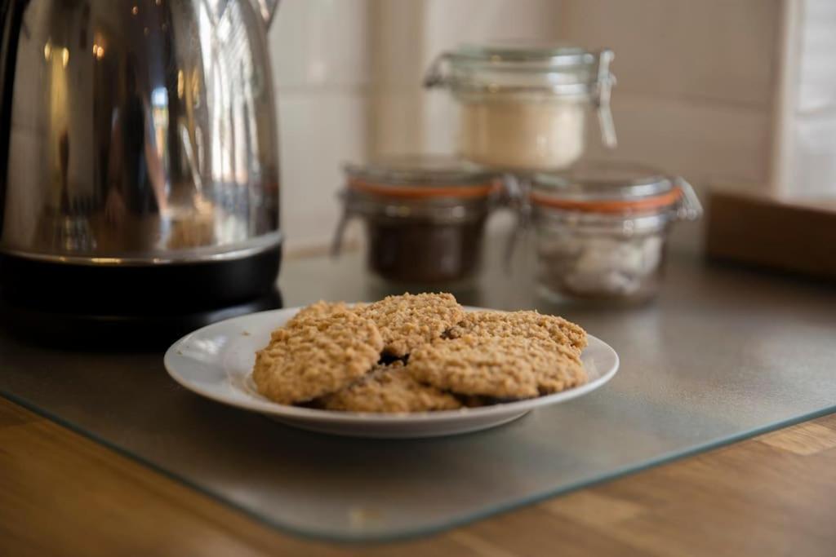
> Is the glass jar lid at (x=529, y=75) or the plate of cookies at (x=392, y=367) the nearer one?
plate of cookies
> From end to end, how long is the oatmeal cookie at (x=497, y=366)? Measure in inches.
3.1
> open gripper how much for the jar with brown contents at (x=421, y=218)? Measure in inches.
3.6
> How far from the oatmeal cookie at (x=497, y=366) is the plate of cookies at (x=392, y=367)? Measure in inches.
2.3
